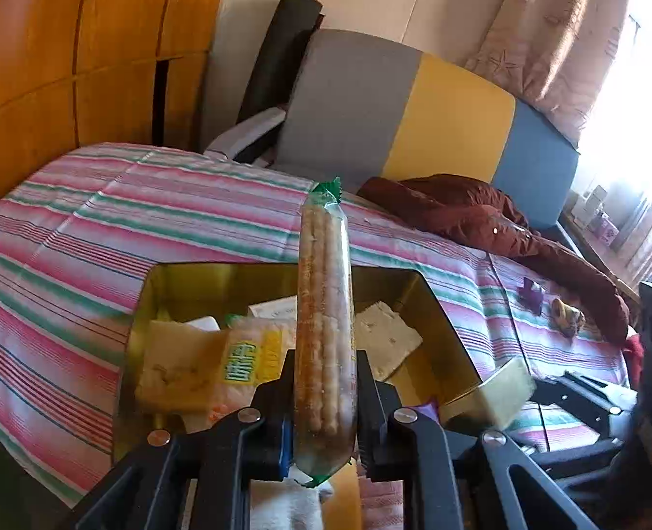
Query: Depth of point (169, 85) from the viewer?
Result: Roughly 0.842 meters.
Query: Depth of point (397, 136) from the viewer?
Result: Roughly 0.889 meters.
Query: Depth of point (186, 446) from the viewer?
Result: Roughly 0.065 meters.
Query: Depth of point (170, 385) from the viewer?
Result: Roughly 0.153 meters.
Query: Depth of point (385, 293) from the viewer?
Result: Roughly 0.317 meters.
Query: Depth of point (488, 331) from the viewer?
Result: Roughly 0.356 meters.
